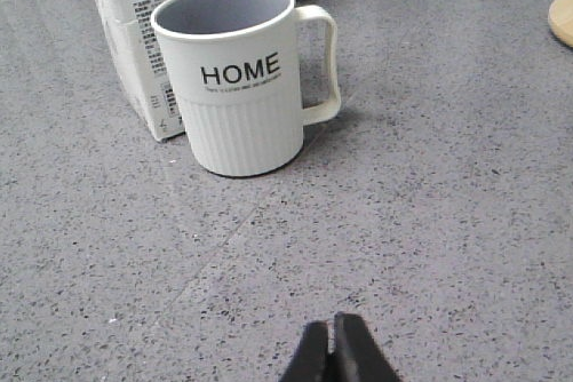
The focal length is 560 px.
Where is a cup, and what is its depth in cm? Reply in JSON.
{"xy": [228, 37], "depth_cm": 28.0}
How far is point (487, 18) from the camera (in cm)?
51.9
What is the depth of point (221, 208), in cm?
33.4
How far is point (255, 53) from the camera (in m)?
0.29
